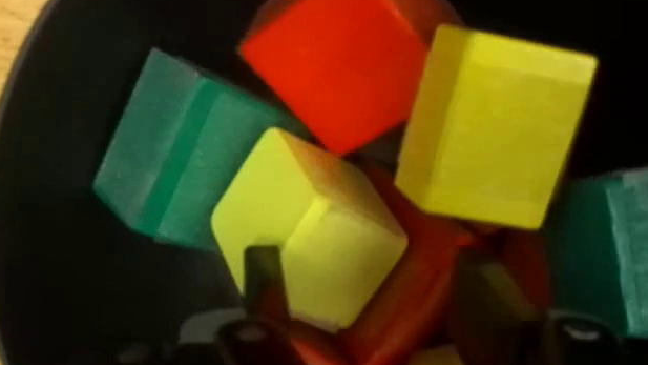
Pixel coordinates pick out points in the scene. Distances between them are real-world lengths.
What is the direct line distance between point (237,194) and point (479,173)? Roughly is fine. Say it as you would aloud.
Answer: Five centimetres
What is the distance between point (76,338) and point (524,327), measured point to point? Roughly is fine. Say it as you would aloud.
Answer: Eleven centimetres
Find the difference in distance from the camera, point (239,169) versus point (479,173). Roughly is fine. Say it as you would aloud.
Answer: Three centimetres
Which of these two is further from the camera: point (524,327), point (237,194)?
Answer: Point (237,194)
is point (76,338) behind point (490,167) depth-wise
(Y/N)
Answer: Y
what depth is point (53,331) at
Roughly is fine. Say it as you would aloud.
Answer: Seventeen centimetres
